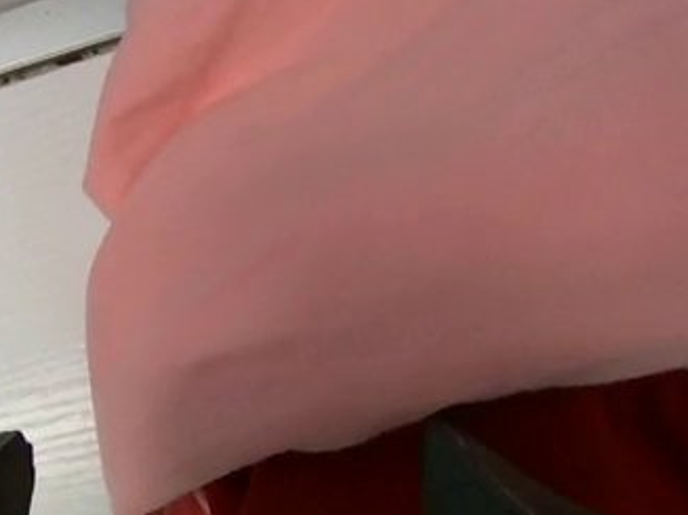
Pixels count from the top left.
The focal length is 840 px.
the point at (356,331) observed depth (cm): 16.9
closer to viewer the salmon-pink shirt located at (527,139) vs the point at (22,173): salmon-pink shirt located at (527,139)
